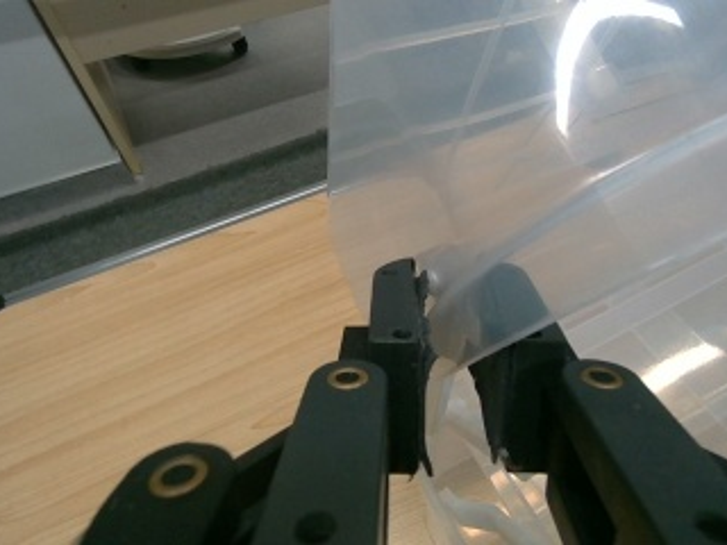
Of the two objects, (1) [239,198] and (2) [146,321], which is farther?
(1) [239,198]

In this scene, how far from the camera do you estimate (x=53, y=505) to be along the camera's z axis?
0.997ft

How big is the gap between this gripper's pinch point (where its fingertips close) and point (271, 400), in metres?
0.249

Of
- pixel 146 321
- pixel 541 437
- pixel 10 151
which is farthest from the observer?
pixel 10 151

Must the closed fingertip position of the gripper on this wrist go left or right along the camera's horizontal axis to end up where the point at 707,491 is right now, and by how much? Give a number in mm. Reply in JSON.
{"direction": "right", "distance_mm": 18}

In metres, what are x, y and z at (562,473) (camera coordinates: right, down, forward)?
(0.030, 0.030, 0.072)

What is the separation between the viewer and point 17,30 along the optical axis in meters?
1.040

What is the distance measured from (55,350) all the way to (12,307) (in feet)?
0.207

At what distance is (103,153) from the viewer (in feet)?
4.290

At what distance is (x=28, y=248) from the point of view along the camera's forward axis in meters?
1.263

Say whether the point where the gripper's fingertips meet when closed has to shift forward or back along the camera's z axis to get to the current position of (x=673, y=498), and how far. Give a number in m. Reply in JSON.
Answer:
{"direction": "back", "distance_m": 0.065}

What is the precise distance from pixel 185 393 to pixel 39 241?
45.93 inches

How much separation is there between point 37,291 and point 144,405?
40.03 inches

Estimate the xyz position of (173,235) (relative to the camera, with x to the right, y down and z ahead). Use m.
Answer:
(-0.468, -0.093, 1.256)

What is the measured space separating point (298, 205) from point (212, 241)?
81 mm

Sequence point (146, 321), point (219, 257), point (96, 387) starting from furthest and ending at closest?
point (219, 257)
point (146, 321)
point (96, 387)

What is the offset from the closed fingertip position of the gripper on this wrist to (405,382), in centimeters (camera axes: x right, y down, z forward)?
(-1.0, 1.0, -3.3)

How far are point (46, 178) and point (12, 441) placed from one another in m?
1.160

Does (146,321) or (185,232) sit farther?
(185,232)

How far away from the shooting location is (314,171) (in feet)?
4.499

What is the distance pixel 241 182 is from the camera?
1362 millimetres

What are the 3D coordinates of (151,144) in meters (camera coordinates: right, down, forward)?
(-0.615, -0.374, 1.474)

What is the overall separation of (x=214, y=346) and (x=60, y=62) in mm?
1067

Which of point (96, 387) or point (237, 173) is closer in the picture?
point (96, 387)

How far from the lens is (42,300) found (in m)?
0.400

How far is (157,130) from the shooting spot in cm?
151.4

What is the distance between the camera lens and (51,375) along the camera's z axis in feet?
1.174
